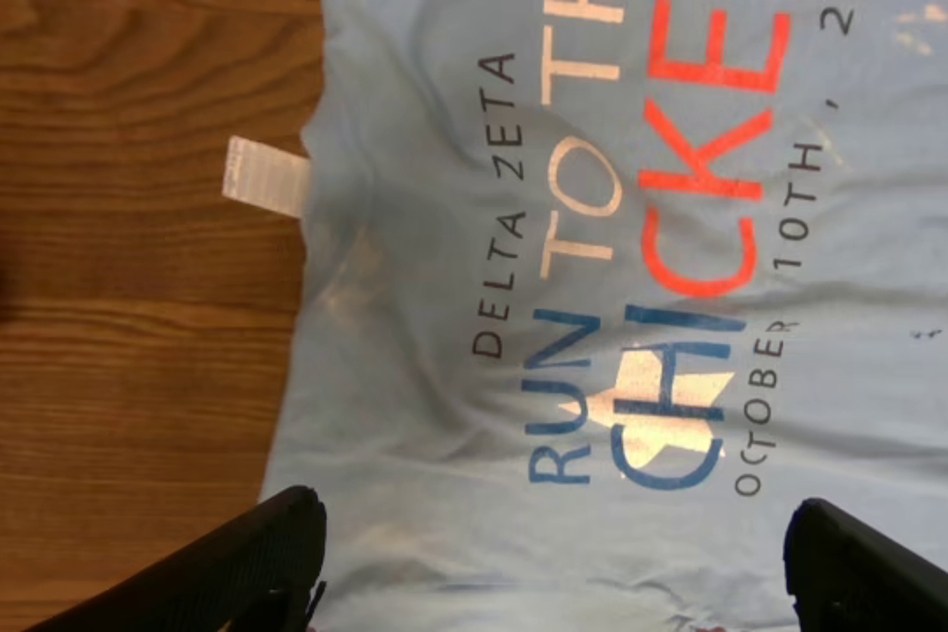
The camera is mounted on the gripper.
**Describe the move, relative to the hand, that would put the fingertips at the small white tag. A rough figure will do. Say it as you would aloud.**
left by one hundred twenty-six millimetres, up by twenty millimetres and forward by one hundred seventy-six millimetres

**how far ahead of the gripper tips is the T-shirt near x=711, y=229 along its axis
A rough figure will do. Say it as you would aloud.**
one hundred eighty-two millimetres

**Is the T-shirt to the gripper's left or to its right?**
right

